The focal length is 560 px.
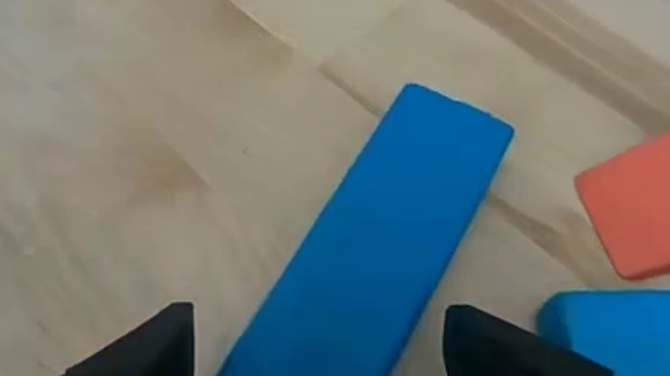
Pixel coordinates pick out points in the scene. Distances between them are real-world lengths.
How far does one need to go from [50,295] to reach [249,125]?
0.220ft

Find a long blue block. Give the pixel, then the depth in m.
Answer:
(365, 275), 0.118 m

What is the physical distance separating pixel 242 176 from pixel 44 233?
52 millimetres

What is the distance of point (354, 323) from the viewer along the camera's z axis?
11.2 centimetres

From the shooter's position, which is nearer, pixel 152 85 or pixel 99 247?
pixel 99 247

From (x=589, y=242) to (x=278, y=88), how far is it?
8.9 cm

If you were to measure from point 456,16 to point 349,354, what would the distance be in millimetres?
112

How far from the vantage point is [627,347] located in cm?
11.2

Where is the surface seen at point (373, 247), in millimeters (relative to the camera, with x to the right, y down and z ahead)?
(8, 13, 121)

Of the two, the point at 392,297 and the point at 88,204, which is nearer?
the point at 392,297

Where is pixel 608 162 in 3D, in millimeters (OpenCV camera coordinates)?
(65, -6, 144)

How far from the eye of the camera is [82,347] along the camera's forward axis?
11.9cm

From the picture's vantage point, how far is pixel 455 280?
0.435 feet

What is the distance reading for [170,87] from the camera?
0.519 ft

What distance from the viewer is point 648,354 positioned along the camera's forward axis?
111mm

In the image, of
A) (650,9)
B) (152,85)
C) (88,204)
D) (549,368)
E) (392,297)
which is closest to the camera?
(549,368)

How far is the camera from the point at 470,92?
0.530 feet

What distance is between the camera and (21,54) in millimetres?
162
